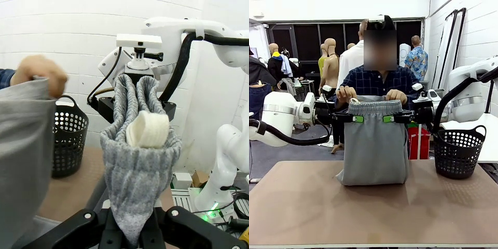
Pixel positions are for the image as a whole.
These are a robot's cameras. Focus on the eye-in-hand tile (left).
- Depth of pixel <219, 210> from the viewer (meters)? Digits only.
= 0.71
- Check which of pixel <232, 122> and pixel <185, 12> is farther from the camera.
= pixel <232, 122>
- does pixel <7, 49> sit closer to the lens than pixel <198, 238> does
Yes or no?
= No.
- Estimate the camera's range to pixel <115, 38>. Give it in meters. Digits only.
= 1.52
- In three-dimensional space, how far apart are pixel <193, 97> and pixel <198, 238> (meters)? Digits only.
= 1.71
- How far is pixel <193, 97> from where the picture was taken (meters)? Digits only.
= 1.65
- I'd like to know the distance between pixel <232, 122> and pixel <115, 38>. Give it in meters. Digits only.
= 1.42
